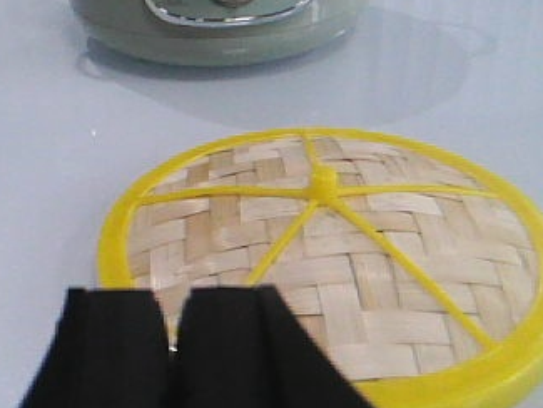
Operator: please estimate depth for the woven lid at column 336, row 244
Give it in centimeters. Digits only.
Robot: 37.3
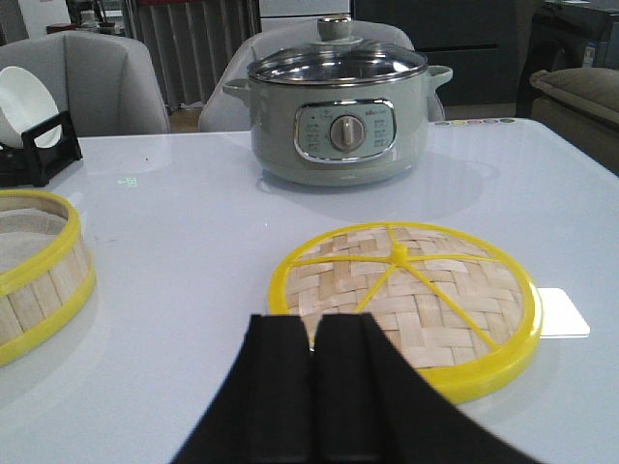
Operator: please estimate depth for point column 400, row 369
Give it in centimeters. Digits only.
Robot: 8.8
